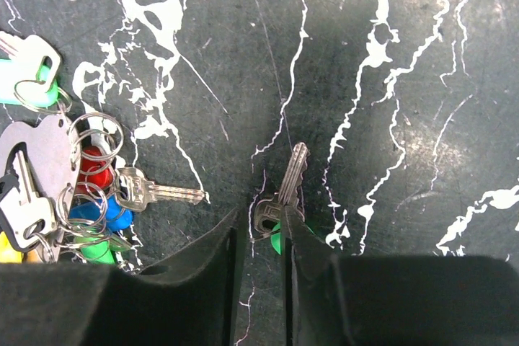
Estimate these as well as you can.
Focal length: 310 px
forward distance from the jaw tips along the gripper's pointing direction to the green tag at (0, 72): 0.061 m
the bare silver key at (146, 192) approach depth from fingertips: 0.020 m
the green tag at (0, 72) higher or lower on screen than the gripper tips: Higher
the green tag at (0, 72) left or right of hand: Left
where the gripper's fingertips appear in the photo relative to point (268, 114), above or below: Below
